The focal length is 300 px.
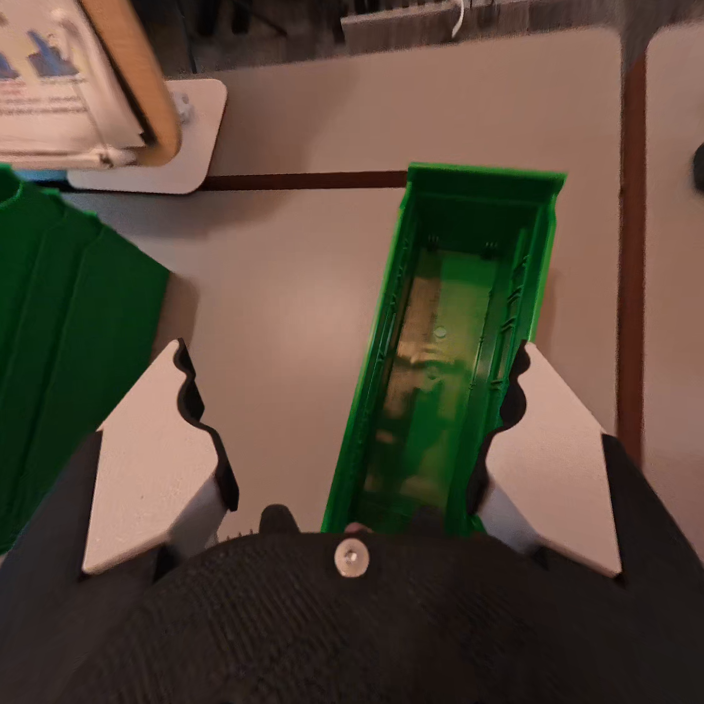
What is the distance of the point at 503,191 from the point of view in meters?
0.217

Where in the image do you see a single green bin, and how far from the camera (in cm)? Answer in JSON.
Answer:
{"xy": [449, 362], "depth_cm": 29.0}

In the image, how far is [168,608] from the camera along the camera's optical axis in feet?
0.144

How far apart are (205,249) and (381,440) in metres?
0.308

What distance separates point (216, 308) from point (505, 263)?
312mm

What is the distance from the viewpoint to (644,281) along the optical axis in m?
0.273

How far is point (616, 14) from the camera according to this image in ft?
3.476

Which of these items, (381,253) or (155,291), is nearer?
(381,253)

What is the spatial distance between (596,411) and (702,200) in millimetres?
221

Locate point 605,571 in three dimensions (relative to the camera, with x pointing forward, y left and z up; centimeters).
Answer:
(5.2, -4.5, -3.9)

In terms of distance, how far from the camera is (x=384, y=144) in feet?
1.113

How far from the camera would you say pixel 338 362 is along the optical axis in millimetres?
312

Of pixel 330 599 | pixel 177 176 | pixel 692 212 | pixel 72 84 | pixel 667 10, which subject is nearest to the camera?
pixel 330 599

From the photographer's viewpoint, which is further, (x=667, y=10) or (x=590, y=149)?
(x=667, y=10)

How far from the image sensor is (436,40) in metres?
1.185

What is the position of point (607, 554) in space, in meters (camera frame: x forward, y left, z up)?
(0.054, -0.046, -0.037)

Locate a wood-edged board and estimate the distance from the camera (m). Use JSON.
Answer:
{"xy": [156, 99], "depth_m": 0.243}

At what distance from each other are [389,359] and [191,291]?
257mm

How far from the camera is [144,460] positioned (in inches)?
2.74
